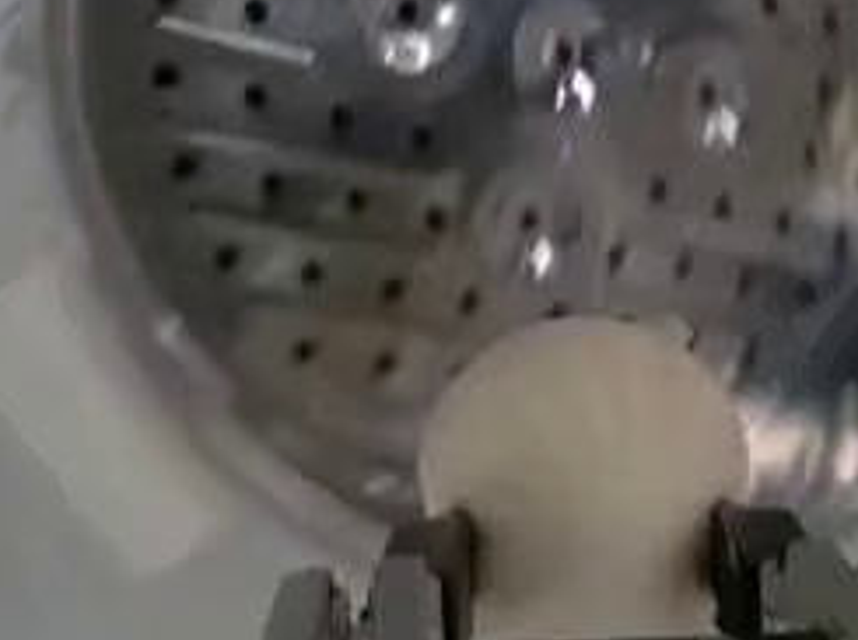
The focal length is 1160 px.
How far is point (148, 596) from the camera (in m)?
0.50
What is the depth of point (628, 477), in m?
0.22
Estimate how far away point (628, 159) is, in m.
0.36
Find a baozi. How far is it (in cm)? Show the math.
Position in the image: (579, 449)
Edge pixels: (421, 479), (744, 479)
Size in the image = 744 - 421 = 323 px
True size ~ 6.3 cm
Distance from the camera = focal length * true size / size in the image = 1160 * 6.3 / 323 = 22.6 cm
